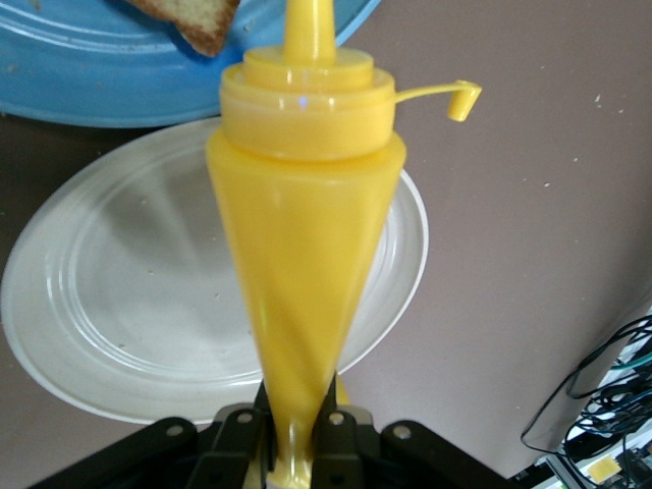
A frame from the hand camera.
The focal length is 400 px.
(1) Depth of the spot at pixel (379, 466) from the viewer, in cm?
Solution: 10.6 centimeters.
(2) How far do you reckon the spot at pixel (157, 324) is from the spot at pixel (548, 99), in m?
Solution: 0.251 meters.
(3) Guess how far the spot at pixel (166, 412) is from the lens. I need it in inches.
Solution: 9.1 inches.
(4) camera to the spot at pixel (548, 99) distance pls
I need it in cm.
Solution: 22.3 centimeters.
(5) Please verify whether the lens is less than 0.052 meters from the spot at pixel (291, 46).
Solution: No.
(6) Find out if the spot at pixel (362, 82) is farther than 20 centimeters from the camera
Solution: No.
